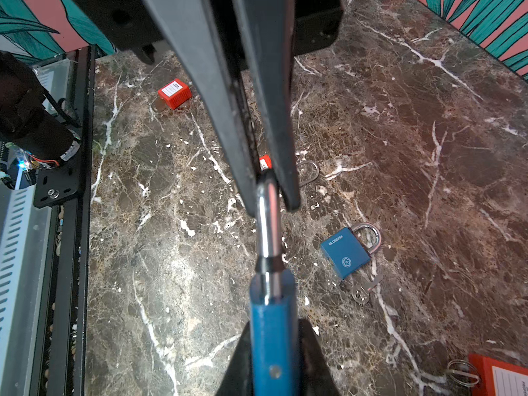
<question>By how much, and which way, is the key at (361, 293) off to the side of the gripper?
(a) right 10.0cm
(b) left 10.0cm</question>
<answer>(a)</answer>
<question>Which way is the spare lock at (344, 255) from the gripper, left or right?
(a) left
(b) right</question>
<answer>(b)</answer>
<question>Give the distance from the end effector fingertips to the shackle at (269, 223).
(a) 5.5cm
(b) 15.1cm
(c) 3.3cm
(d) 9.1cm</question>
<answer>(a)</answer>
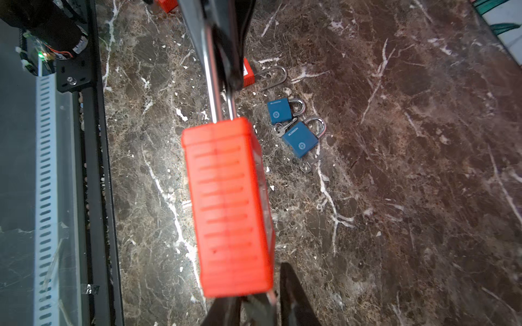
<question>By how much, and which way, is the blue padlocks at (301, 139) off to the side of the gripper?
(a) left 7.0cm
(b) right 7.0cm</question>
<answer>(b)</answer>
<question>Give the distance from the end effector fingertips to the red padlock at (228, 209).
(a) 5.9cm
(b) 14.0cm
(c) 9.1cm</question>
<answer>(a)</answer>
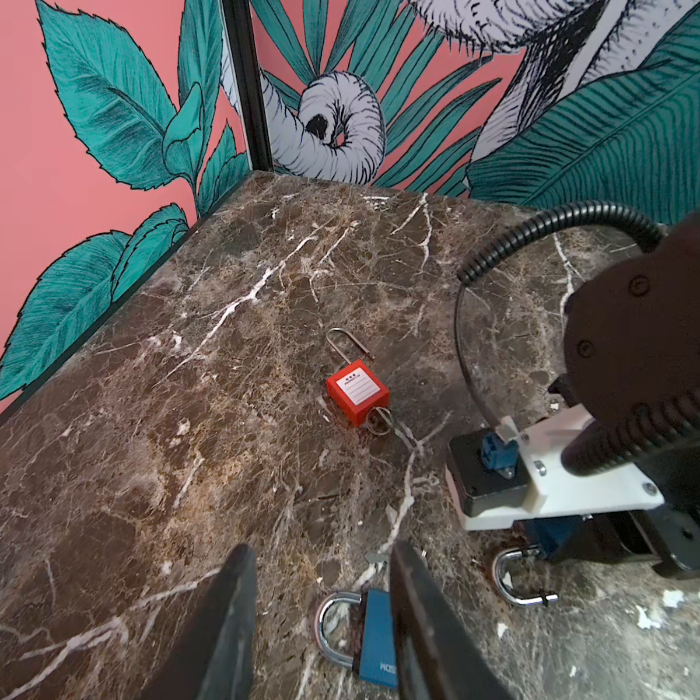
<question>By how much, and which way, is the closed blue padlock at (375, 631) off to the side of the gripper?
(a) left 3.6cm
(b) right 3.6cm</question>
<answer>(b)</answer>
